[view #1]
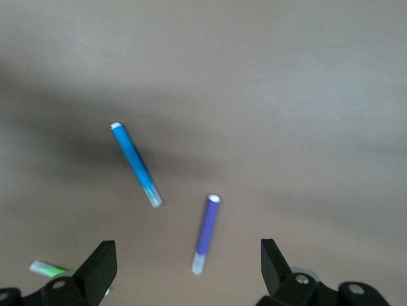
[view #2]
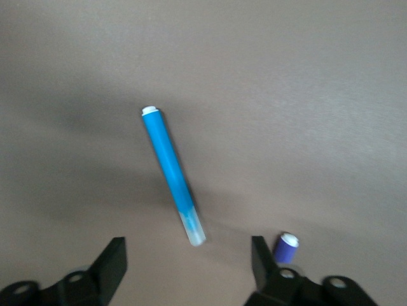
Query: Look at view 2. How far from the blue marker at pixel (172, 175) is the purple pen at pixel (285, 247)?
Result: 12.1 centimetres
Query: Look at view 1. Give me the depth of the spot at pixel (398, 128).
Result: 32.6 centimetres
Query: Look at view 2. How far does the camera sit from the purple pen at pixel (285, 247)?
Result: 22.2 centimetres
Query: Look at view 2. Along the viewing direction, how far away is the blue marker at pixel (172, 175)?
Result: 21.5 centimetres
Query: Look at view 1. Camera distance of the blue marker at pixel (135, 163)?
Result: 34.6 centimetres
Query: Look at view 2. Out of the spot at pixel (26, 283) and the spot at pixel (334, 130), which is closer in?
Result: the spot at pixel (26, 283)
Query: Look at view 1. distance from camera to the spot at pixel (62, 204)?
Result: 38.2 centimetres
